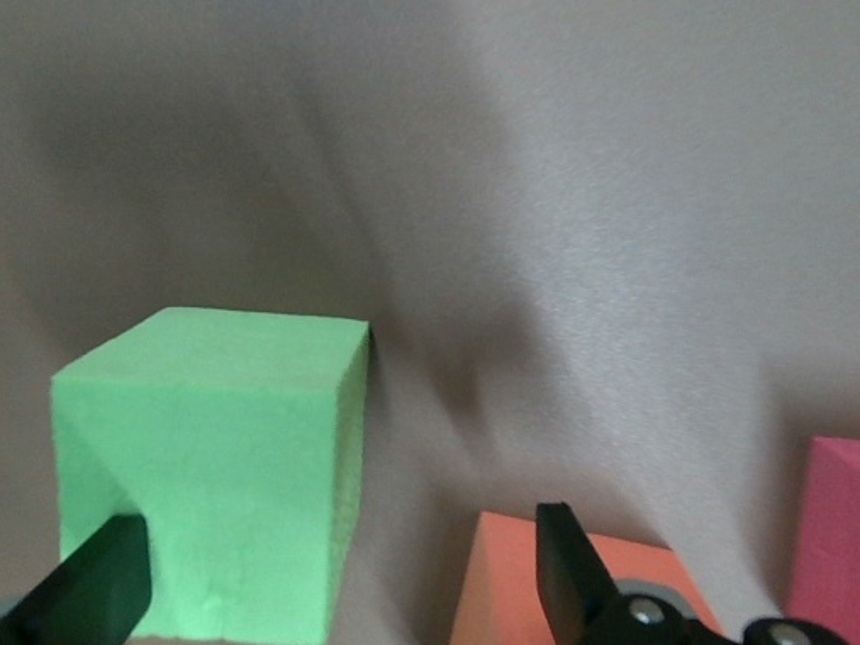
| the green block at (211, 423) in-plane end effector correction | 2.4 centimeters to the left, 3.4 centimeters up |
